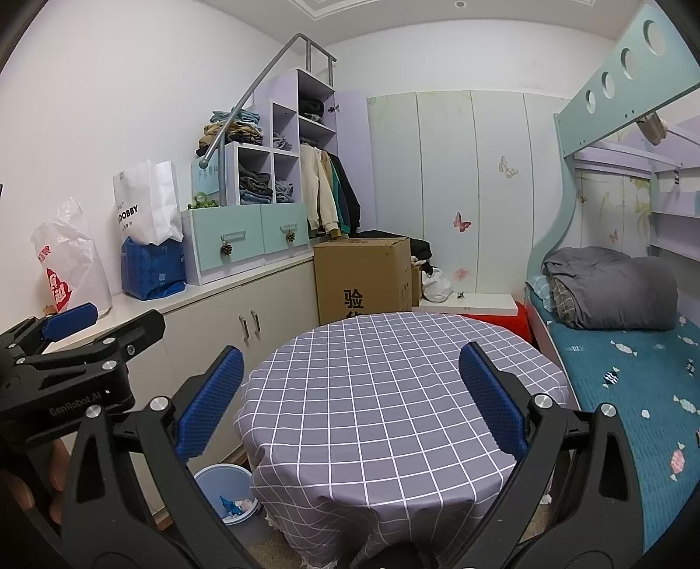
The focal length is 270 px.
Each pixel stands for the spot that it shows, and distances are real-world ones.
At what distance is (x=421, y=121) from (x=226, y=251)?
1.555m

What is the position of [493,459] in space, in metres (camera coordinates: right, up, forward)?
(0.170, -0.229, 0.231)

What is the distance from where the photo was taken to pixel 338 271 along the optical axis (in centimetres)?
137.3

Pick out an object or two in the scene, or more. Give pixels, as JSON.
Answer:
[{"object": "bunk bed", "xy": [621, 372]}]

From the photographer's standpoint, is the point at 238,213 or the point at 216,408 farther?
the point at 238,213

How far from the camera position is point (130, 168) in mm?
702

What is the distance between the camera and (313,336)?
63.3 cm

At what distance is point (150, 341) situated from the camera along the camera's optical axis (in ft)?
0.377

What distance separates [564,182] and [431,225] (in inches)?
40.97

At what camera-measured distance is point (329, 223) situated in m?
1.543

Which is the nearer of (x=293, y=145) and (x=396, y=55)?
(x=293, y=145)

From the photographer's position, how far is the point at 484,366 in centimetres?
8.8

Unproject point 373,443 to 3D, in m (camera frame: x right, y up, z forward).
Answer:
(0.028, -0.225, 0.297)

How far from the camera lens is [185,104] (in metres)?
1.019

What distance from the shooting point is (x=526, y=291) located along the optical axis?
158.7cm

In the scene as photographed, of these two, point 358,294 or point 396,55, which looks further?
point 396,55

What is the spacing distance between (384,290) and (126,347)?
123.9cm

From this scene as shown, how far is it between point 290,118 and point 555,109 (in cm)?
183.3
